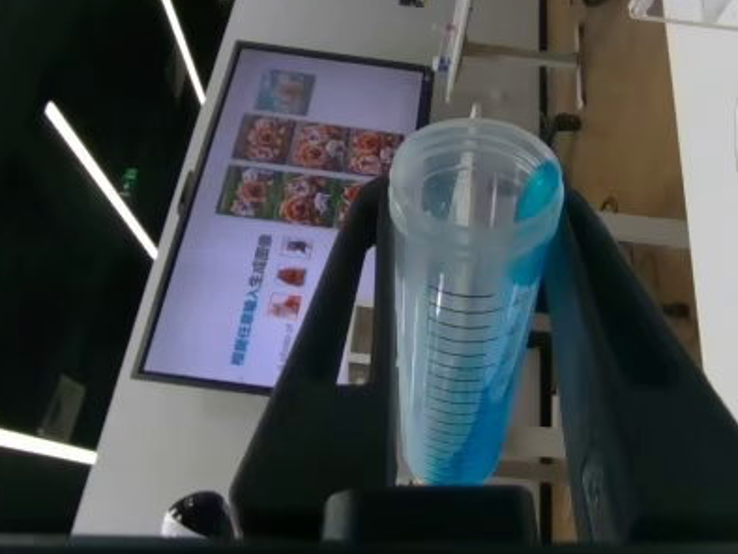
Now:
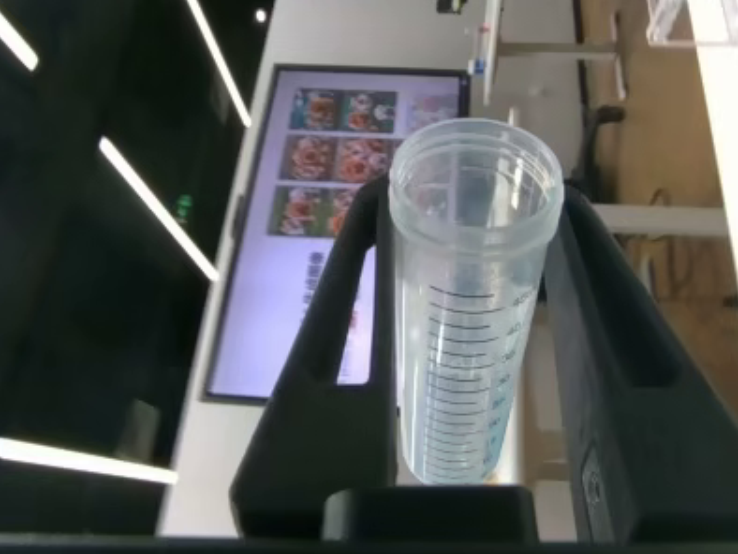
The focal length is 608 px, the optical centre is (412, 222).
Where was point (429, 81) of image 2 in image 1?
[394, 73]
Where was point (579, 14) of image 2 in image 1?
[545, 22]
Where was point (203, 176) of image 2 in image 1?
[151, 150]
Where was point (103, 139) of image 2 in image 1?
[50, 103]
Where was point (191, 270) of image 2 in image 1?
[132, 246]
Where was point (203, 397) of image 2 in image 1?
[135, 375]
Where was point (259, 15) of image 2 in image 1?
out of view
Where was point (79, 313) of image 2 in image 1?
[8, 282]
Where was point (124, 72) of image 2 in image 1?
[76, 35]
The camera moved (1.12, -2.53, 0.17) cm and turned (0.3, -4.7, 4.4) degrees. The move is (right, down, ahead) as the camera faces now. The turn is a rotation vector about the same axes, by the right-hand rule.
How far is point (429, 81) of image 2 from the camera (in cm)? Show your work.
Same point in image 1: (394, 73)
Lens distortion: small
Corrected for the turn = (394, 73) rotated by (-0.3, 4.7, -4.4) degrees = (433, 76)
Disparity in y = 76 - 81 = -5 px, too small to triangulate
Estimated depth: about 345.4 cm
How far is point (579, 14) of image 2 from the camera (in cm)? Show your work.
Same point in image 1: (545, 22)
Lens distortion: small
Corrected for the turn = (545, 22) rotated by (-0.3, 4.7, -4.4) degrees = (582, 10)
Disparity in y = 10 - 14 = -4 px, too small to triangulate
Estimated depth: about 419.8 cm
